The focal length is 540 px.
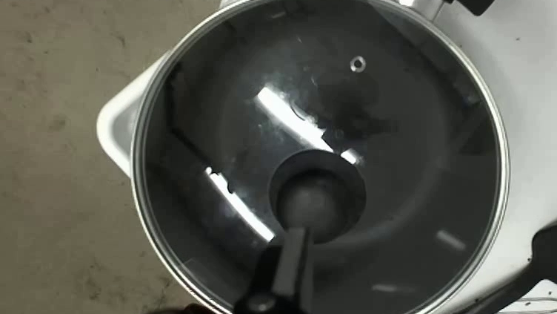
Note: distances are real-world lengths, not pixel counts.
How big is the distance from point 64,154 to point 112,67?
251 mm

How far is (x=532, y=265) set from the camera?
478 mm

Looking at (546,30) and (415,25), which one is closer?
(415,25)

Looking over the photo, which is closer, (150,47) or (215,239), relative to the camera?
(215,239)

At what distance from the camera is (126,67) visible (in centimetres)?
126.2

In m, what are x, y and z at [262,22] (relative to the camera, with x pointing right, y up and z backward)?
(-0.010, 0.091, -0.379)

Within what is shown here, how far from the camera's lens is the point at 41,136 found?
135.1 cm

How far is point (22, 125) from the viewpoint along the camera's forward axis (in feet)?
4.420

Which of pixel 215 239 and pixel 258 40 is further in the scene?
pixel 215 239

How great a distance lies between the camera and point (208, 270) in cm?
43.1

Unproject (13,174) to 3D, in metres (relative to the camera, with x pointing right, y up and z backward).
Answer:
(-0.619, -0.045, -1.393)

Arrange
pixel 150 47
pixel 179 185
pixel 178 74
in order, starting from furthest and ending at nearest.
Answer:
pixel 150 47, pixel 179 185, pixel 178 74

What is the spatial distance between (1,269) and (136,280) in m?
0.339

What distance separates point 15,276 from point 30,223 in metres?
0.164

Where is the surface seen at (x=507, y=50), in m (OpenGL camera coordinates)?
(0.189, 0.089, -0.432)

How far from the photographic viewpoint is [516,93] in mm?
441

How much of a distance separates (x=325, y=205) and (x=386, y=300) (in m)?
0.119

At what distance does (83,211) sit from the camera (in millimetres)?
1398

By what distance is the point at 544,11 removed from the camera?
1.372 ft

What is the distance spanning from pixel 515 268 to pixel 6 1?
118.0 centimetres

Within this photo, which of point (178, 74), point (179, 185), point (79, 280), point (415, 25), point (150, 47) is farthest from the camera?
point (79, 280)

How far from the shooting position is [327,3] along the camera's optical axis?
0.345 meters

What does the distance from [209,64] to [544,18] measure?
267mm
